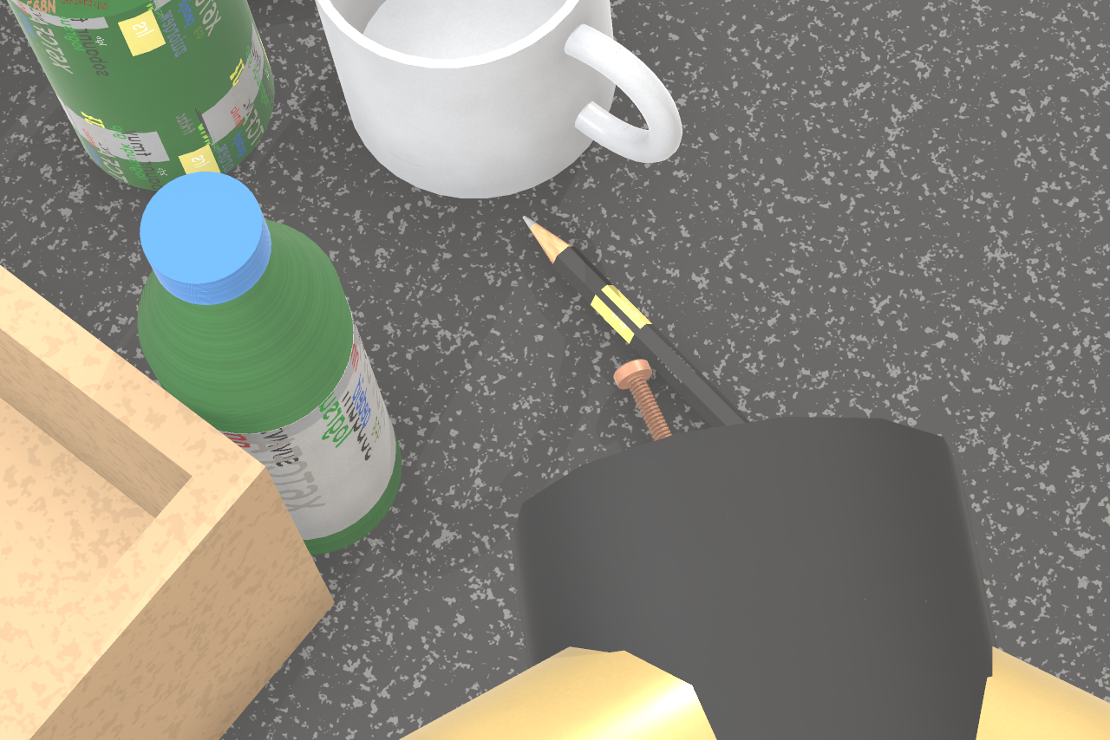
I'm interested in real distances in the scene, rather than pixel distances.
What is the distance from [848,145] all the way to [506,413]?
138 millimetres

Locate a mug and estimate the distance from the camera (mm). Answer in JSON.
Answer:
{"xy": [492, 96], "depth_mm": 777}

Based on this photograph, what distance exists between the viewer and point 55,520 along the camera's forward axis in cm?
80.5

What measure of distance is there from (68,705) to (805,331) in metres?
0.265

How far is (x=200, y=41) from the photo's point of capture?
30.44 inches

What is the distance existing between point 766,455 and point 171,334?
18.3cm

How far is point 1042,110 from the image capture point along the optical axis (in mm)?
836

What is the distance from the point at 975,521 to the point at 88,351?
26.7cm

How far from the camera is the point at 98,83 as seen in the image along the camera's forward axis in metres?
0.775

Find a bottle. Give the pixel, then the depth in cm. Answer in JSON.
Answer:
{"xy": [267, 353], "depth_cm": 67.4}

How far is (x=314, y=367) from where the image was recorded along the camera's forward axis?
2.252ft

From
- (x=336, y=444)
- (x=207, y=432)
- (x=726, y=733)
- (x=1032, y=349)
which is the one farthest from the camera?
(x=1032, y=349)

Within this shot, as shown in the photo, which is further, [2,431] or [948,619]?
[2,431]

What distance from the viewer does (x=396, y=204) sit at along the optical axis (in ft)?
2.755

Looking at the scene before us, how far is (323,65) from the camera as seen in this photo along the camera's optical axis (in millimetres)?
860

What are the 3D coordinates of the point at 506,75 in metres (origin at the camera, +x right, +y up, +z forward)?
(-0.014, 0.085, 0.769)

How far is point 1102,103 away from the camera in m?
0.836

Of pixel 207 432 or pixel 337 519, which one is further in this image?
pixel 337 519

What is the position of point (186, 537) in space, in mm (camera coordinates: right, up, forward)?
(-93, -43, 676)
